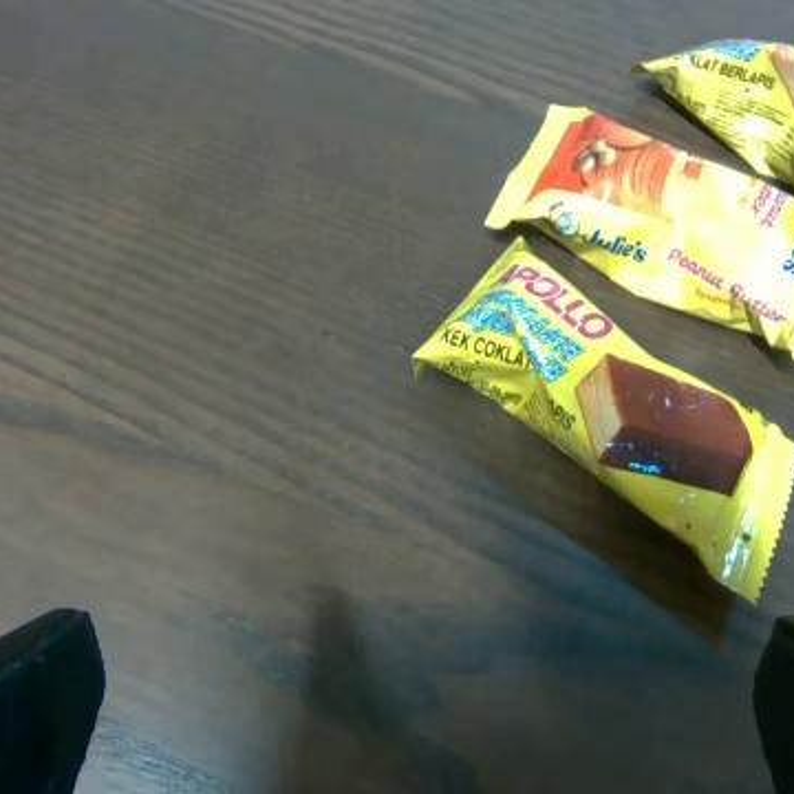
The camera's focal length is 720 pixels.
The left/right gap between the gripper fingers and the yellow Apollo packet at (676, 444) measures 6.6 cm to the right.
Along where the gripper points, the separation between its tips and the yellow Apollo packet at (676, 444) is 9.2 cm.
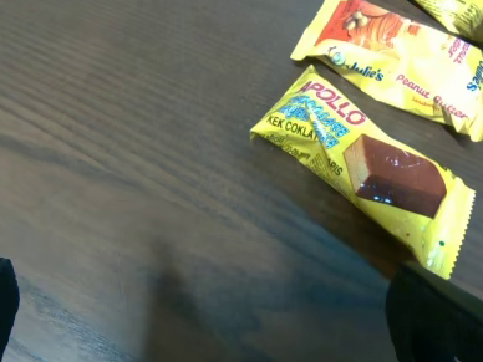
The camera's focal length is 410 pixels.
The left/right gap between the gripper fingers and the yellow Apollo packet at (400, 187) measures 9.2 cm to the right.
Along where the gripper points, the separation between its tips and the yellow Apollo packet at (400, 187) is 8.4 cm.
